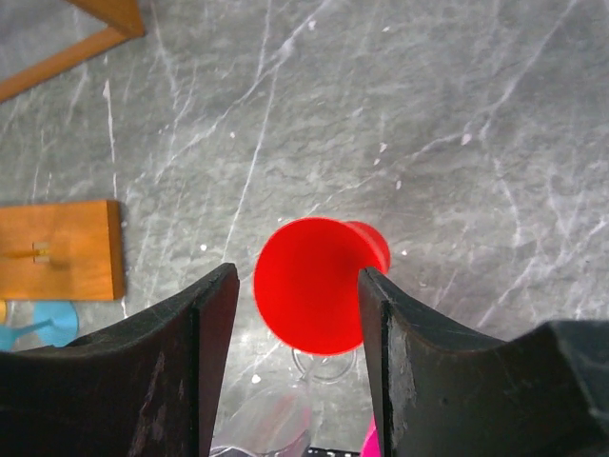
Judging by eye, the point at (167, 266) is 441 millimetres from the camera.
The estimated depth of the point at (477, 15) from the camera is 345 millimetres.
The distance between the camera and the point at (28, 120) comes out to 485 millimetres.
